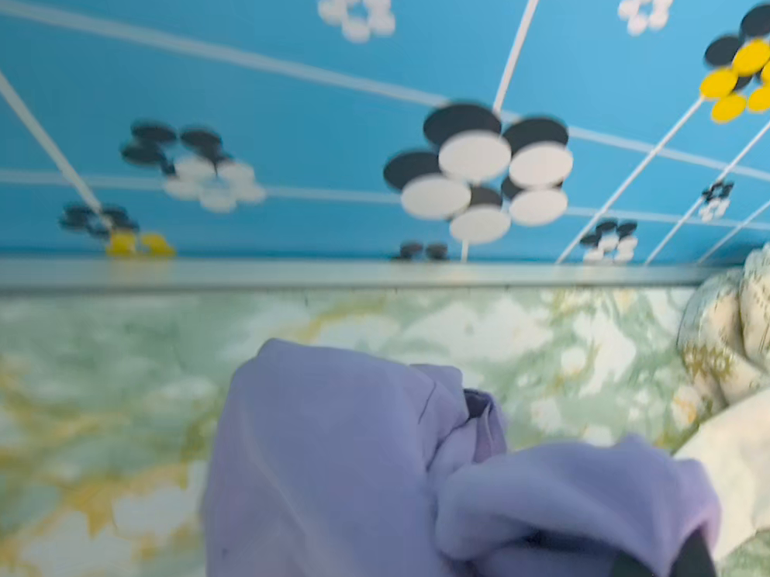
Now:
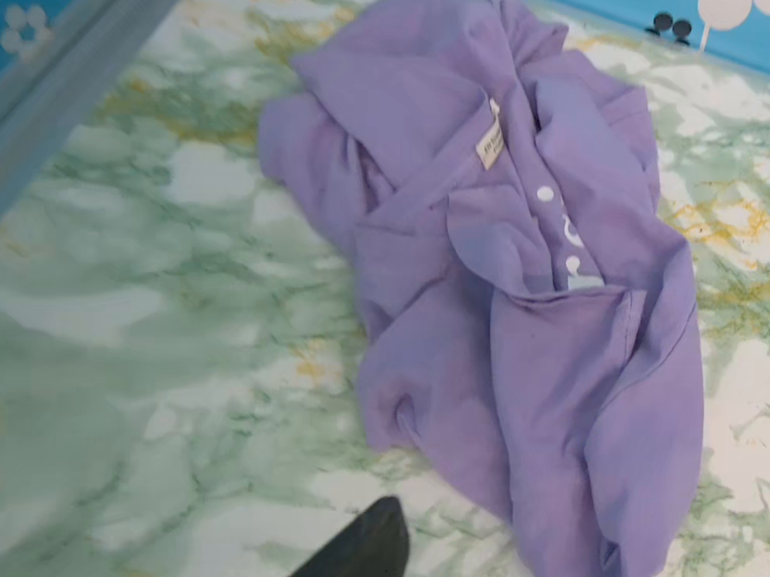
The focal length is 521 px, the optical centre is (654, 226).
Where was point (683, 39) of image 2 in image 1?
[440, 256]
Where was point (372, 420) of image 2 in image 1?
out of view
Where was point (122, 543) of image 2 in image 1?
out of view
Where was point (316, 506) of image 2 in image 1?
out of view
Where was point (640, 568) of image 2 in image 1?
out of view
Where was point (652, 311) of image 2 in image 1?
out of view
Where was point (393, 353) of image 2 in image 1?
out of view
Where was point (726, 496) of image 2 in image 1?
out of view
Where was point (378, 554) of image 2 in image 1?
on the gripper
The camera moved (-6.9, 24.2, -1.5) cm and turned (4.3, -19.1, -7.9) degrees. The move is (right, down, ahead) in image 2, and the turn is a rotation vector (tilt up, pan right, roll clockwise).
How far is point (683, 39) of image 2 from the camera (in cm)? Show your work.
Same point in image 1: (440, 256)
Lens distortion: small, but non-square pixels can throw off triangulation
Depth ≈ 57.8 cm
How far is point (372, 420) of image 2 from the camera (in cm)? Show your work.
Same point in image 1: out of view, so can't triangulate
Depth ≈ 26.4 cm
